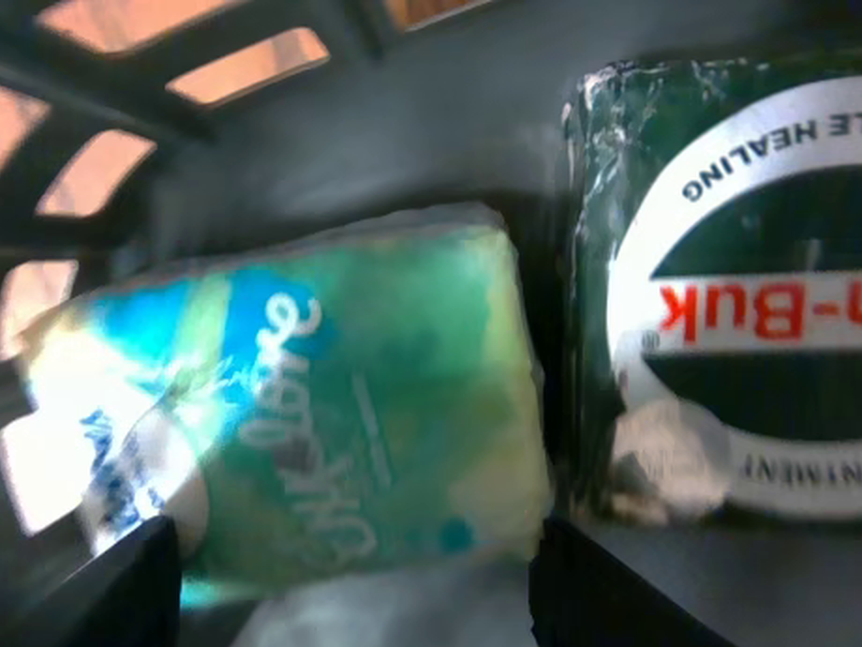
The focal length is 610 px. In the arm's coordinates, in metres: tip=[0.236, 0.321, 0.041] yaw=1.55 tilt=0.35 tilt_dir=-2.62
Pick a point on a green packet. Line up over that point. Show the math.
Green packet: at (293, 387)
Spot straight below the gripper: (343, 553)
Offset right in the image ≈ -0.007 m
Offset up in the image ≈ 0.028 m
Image right, in the arm's axes = (cos(yaw), sin(yaw)) = (cos(1.55), sin(1.55)) = (0.021, 1.000)
Image up, in the arm's axes = (-sin(yaw), cos(yaw)) = (-1.000, 0.021)
Move = offset right × image right + offset up × image up = -0.007 × (0.021, 1.000) + 0.028 × (-1.000, 0.021) = (-0.028, -0.006) m
Target = tip + move = (0.236, 0.321) + (-0.028, -0.006) = (0.208, 0.315) m
Distance to move = √((-0.028)² + (-0.006)²) = 0.029 m
Already lined up (within 0.02 m)? 0.029 ≥ 0.02, so no
